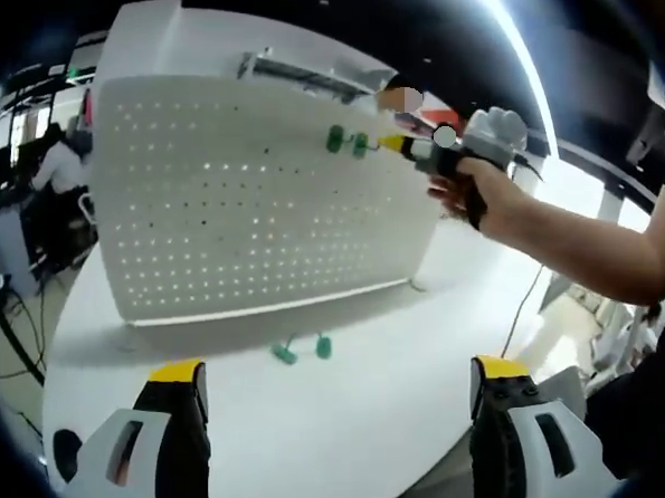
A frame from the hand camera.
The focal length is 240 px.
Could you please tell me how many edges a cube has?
A cube has twelve edges.

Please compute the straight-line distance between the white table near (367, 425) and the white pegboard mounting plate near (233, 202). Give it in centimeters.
~35.7 cm

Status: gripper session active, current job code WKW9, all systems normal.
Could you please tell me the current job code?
The current job code is WKW9.

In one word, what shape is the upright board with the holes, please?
Rectangular

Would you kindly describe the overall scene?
A white board full of small holes stands upright on a white table in a bright indoor workspace. On the right, a person's hand holds a gripper device with a yellow tip close to green pieces at the board, and two more green pieces lie on the table. Two black and yellow gripper jaws are visible at the bottom, and people can be seen in the background.

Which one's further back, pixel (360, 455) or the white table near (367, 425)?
the white table near (367, 425)

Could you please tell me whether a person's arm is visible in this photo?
Yes, on the right side.

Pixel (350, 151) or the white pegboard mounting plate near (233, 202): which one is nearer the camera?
the white pegboard mounting plate near (233, 202)

